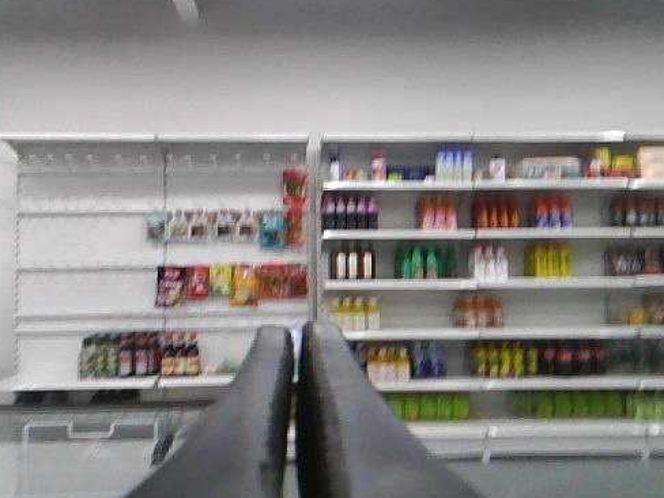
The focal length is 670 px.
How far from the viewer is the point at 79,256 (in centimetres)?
438.9

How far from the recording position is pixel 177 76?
4409mm

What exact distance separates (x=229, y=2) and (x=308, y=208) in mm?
1497

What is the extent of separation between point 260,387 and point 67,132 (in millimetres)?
4713

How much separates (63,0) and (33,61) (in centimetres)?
46.1

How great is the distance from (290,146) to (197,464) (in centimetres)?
435.5

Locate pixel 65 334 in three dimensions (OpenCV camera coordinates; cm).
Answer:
(-173.1, 55.2, 438.4)

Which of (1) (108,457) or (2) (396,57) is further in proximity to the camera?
(2) (396,57)

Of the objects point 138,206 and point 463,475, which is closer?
point 463,475

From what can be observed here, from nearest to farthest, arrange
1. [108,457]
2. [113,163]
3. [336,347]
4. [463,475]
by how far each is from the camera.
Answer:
[336,347] < [108,457] < [463,475] < [113,163]

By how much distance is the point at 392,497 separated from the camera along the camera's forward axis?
0.233ft

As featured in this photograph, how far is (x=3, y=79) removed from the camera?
4386 millimetres

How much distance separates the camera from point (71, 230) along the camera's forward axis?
14.394 feet

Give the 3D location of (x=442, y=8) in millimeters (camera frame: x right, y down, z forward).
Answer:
(738, -1601, 4442)

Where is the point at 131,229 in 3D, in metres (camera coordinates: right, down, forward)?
(-1.322, -0.129, 4.391)

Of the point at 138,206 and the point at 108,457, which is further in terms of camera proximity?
the point at 138,206

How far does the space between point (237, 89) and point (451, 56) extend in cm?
143.5

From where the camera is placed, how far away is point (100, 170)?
4370 millimetres

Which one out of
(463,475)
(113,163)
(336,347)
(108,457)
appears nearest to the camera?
(336,347)

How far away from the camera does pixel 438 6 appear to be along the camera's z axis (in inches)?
174.85

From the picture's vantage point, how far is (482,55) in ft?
14.576

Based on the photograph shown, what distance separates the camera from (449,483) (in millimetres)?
75

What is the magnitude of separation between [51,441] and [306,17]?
351.0cm
